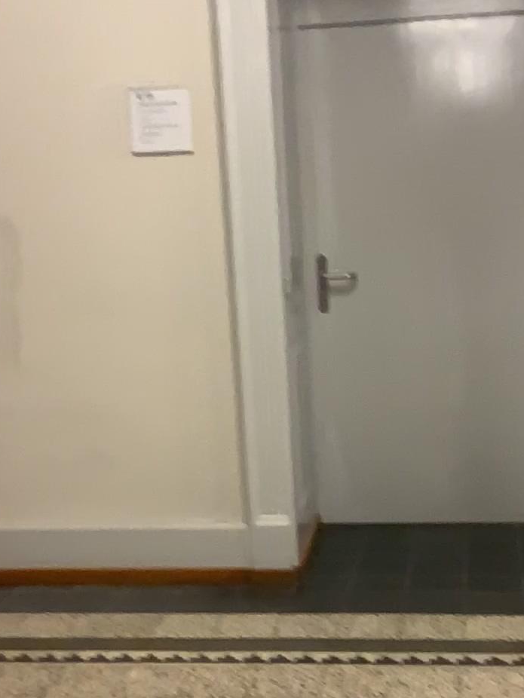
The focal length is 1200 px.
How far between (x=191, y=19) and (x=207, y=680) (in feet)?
6.99

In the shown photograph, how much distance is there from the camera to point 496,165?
4.56 metres

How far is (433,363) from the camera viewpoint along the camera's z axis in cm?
473

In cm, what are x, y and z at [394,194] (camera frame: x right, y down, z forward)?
(51, -60, 465)

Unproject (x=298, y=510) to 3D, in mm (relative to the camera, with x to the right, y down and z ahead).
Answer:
(133, 586, 4340)

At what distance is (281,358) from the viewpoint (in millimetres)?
4191

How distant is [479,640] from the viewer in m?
3.66

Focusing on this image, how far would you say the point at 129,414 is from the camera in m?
4.31

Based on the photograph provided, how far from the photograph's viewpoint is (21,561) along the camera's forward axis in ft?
14.6

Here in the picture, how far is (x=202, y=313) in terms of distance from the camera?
13.8 ft

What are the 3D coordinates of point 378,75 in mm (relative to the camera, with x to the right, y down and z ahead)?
(440, -1035, 4568)

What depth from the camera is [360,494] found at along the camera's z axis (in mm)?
4889

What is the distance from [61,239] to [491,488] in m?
1.95

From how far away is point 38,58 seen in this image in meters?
4.15
